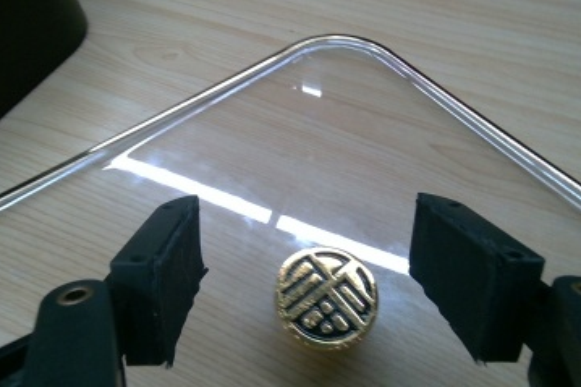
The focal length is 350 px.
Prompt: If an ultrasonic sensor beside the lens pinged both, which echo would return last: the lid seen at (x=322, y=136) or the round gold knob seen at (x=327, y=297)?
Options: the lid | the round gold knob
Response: the lid

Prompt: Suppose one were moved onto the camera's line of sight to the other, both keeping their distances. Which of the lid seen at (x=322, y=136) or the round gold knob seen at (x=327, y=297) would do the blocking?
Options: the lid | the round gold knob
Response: the round gold knob

